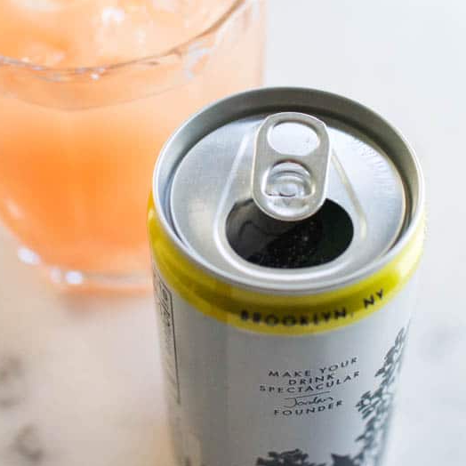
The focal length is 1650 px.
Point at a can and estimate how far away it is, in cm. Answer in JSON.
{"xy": [284, 301], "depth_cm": 31.5}
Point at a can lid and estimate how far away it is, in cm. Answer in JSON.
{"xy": [289, 192], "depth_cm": 33.3}
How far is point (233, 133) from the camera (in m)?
0.346
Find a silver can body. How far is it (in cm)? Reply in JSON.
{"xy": [281, 376], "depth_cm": 33.2}
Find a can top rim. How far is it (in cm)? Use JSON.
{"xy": [302, 105], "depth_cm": 34.8}
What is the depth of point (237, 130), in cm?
34.6
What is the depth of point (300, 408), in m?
0.341
